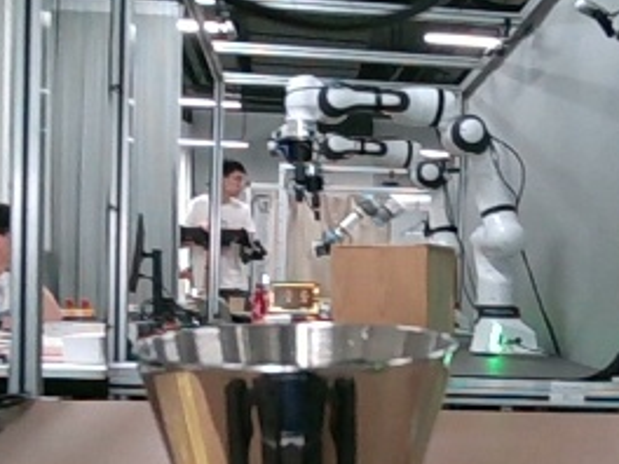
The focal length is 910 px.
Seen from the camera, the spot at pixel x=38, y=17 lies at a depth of 143.6 centimeters.
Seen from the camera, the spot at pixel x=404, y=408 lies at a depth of 11.9 centimeters.
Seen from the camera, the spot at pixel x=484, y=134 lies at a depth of 265.9 centimeters.
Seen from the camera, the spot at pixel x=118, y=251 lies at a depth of 217.3 centimeters.
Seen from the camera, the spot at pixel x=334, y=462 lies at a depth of 11.4 centimeters.
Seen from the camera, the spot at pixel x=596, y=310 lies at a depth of 230.6 centimeters.
